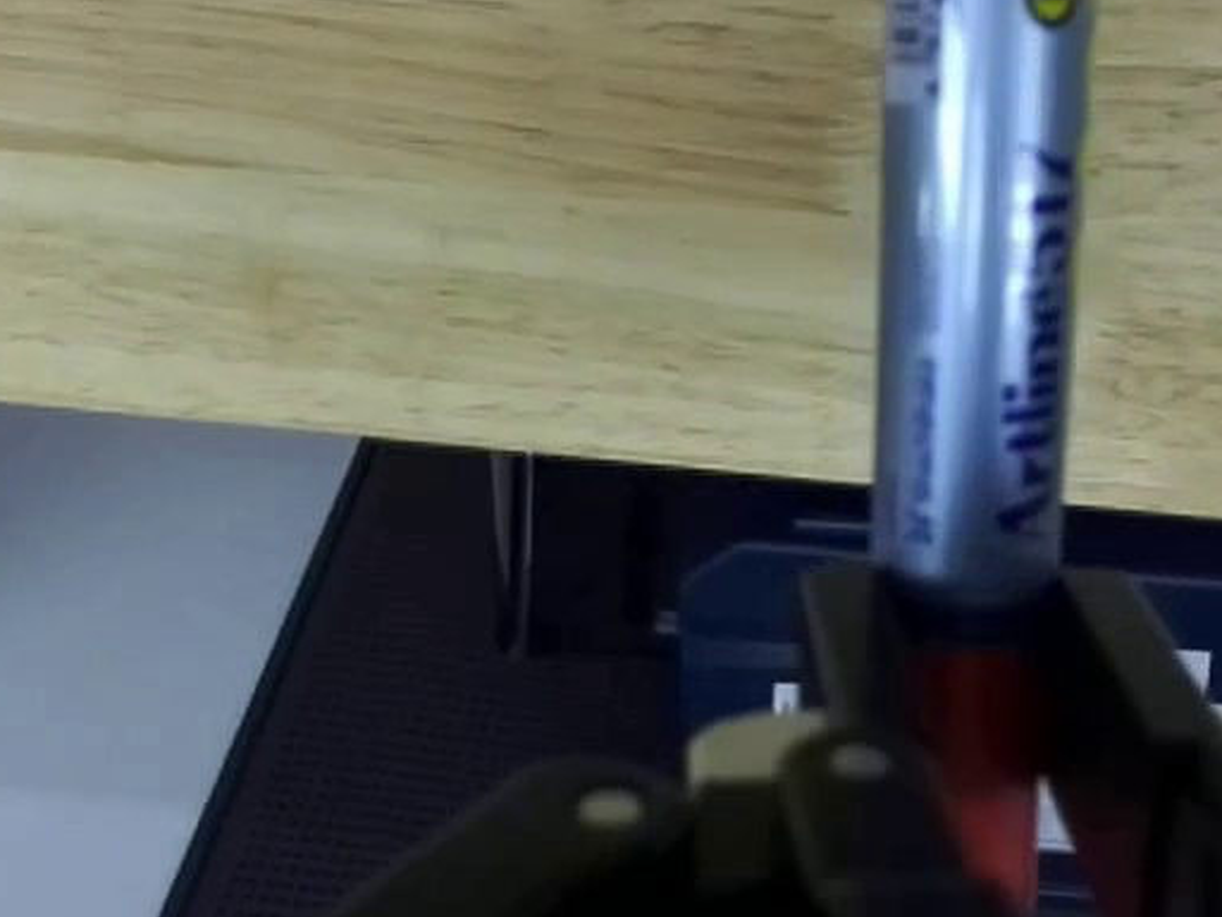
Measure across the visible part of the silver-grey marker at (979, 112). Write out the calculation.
Physical size ~ 1.6 cm
Endpoints: (886, 110), (1087, 115)
Size in pixels = sqrt((1087 - 886)**2 + (115 - 110)**2) = 201 px
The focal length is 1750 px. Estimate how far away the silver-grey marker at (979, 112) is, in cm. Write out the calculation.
Distance from the camera = focal length * physical size / size in pixels = 1750 * 1.6 / 201 = 13.9 cm
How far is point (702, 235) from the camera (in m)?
0.349
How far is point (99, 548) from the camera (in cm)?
113.0
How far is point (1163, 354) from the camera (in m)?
0.352
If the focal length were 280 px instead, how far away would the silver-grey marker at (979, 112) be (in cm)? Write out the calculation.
Distance from the camera = focal length * physical size / size in pixels = 280 * 1.6 / 201 = 2.2 cm
